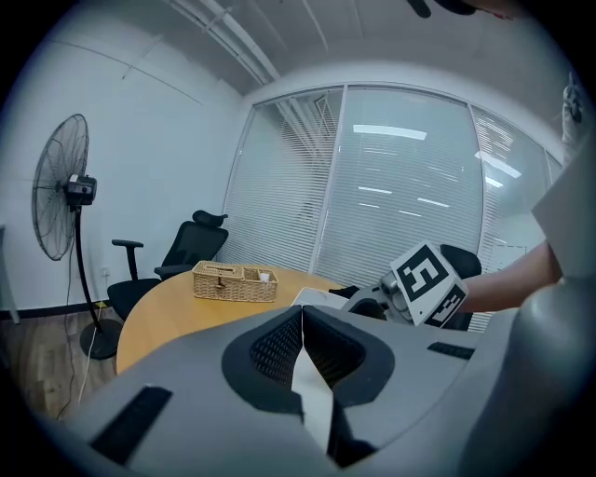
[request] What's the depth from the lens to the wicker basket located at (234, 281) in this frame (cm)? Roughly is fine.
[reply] Approximately 44cm.
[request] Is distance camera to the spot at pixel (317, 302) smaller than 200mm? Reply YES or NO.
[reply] NO.
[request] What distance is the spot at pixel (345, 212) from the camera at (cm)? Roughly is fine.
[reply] Approximately 87cm.
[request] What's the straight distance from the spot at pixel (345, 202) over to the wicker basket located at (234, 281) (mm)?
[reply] Approximately 776mm.
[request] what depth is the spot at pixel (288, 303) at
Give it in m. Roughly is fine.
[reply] Approximately 0.53m.
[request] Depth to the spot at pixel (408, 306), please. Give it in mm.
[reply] Approximately 123mm.
